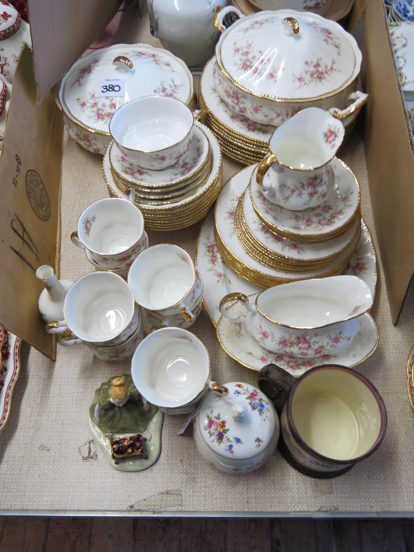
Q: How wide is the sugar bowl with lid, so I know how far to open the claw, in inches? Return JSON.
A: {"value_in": 3.8}
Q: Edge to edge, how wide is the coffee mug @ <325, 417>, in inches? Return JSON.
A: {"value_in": 5.2}
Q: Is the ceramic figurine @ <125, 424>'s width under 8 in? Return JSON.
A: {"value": true}
